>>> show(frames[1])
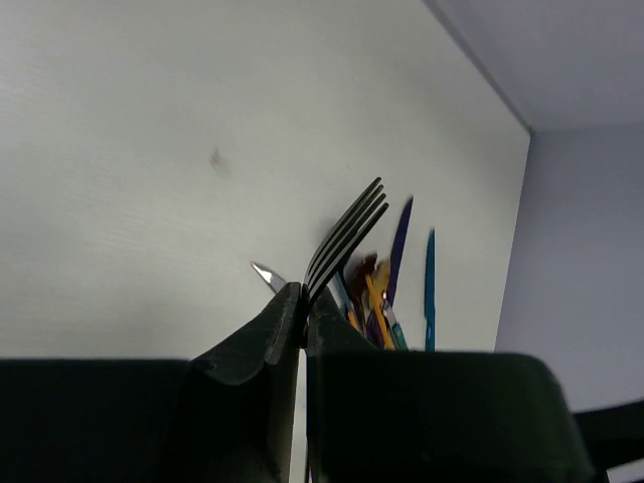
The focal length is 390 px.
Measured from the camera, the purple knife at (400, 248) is 45.6 centimeters away.
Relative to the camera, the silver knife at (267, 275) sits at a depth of 32.4 centimeters.
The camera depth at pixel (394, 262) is 45.0 centimeters.
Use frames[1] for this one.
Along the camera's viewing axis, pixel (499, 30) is 49.2 centimeters out.
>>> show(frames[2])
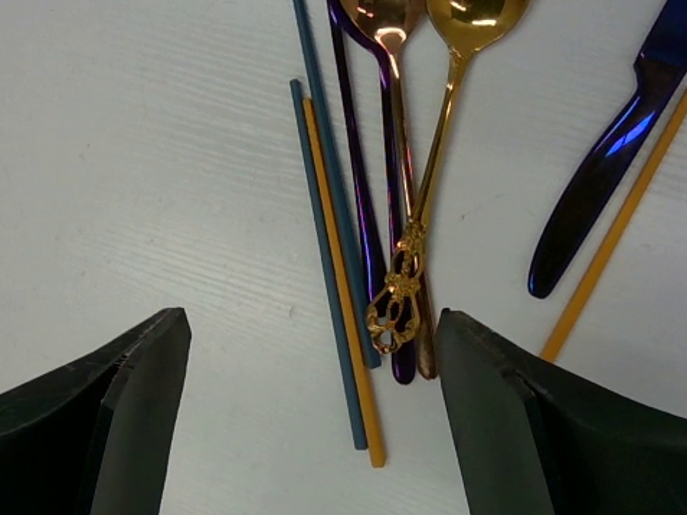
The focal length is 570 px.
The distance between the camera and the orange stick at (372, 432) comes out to 28.8 centimeters.
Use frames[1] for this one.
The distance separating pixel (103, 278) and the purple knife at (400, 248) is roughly 31.6 centimeters.
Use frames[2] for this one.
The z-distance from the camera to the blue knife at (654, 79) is 22.1 centimeters.
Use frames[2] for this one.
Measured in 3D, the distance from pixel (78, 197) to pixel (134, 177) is 4.0 centimeters.
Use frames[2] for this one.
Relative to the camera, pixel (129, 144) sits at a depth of 28.9 centimeters.
